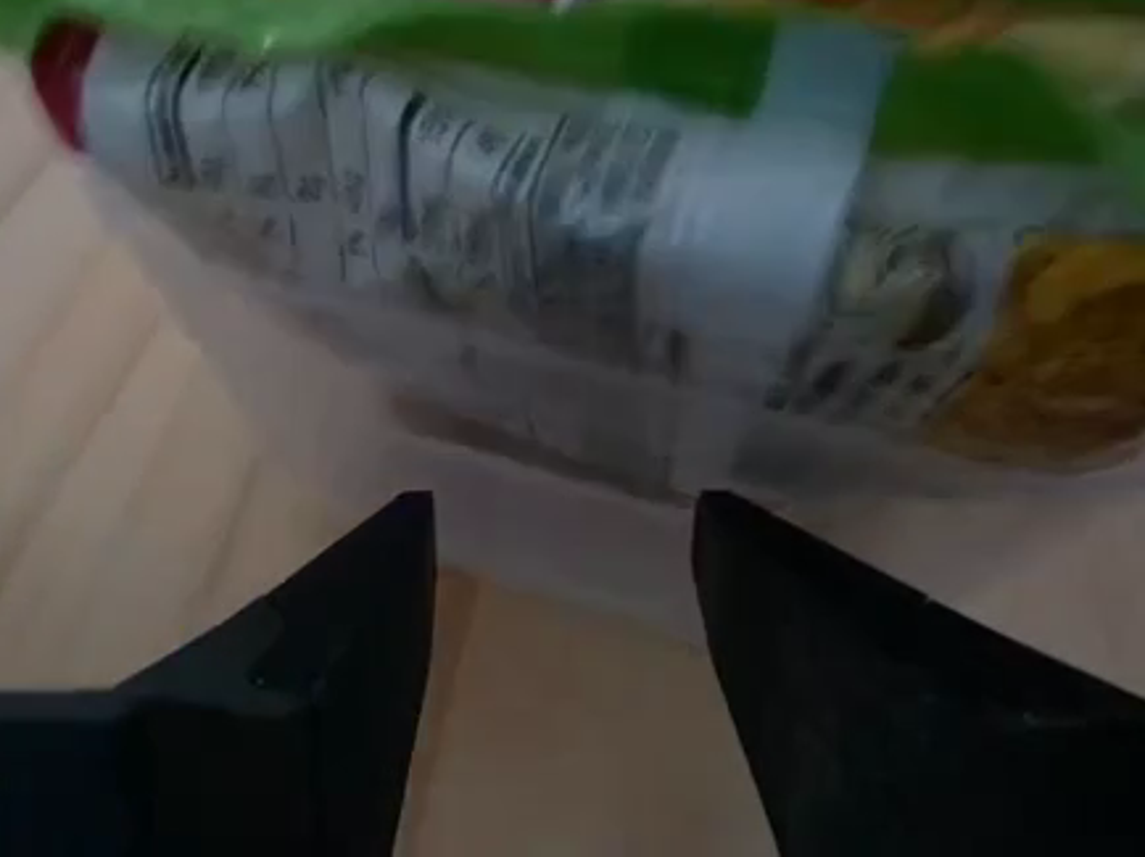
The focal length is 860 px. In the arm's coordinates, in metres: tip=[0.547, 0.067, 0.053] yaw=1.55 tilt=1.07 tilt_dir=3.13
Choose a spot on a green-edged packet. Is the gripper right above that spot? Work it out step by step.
Green-edged packet: pixel (523, 199)
Spot straight below the gripper: (581, 540)
Gap right in the image ≈ -0.007 m
Gap up in the image ≈ 0.003 m
Image right, in the arm's axes = (cos(yaw), sin(yaw)) = (cos(1.55), sin(1.55)) = (0.021, 1.000)
Image up, in the arm's axes = (-sin(yaw), cos(yaw)) = (-1.000, 0.021)
Move = gap right * image right + gap up * image up = -0.007 * (0.021, 1.000) + 0.003 * (-1.000, 0.021) = (-0.003, -0.007) m
Goal = tip + move = (0.547, 0.067) + (-0.003, -0.007) = (0.544, 0.060) m
Length of the move = sqrt((-0.003)^2 + (-0.007)^2) = 0.008 m
Lined up (within 0.02 m)? 0.008 < 0.02, so yes
